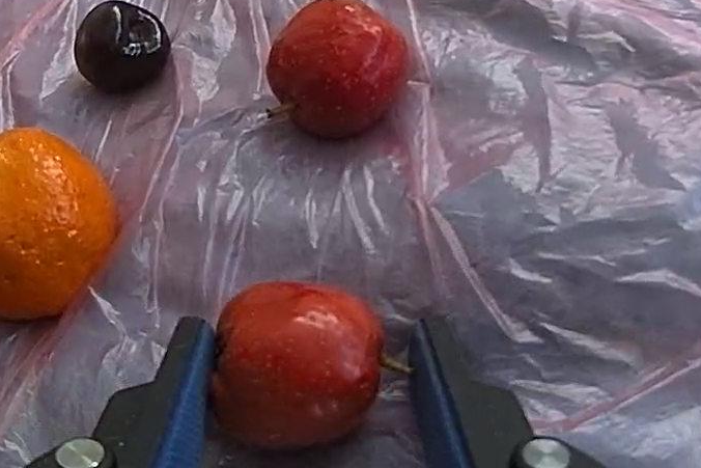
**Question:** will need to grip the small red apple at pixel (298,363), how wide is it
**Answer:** 1 inch.

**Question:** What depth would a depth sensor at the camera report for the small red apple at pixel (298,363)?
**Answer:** 4 inches.

